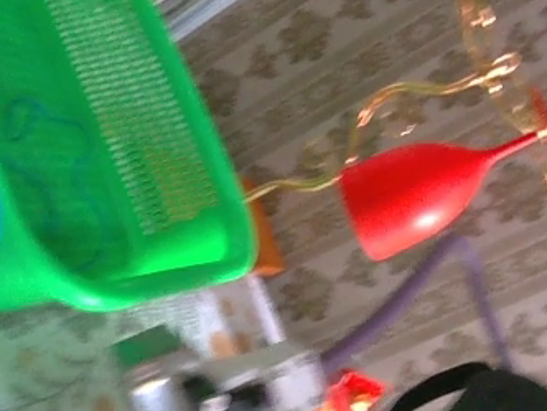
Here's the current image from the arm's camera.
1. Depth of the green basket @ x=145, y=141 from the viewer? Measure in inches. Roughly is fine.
22 in.
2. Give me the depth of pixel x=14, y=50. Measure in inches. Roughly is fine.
21 in.
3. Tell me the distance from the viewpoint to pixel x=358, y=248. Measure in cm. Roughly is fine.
75 cm.
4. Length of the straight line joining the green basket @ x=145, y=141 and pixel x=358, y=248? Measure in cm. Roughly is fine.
30 cm.
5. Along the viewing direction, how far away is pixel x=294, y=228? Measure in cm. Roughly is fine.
78 cm.
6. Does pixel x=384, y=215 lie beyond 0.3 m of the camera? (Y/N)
Y.
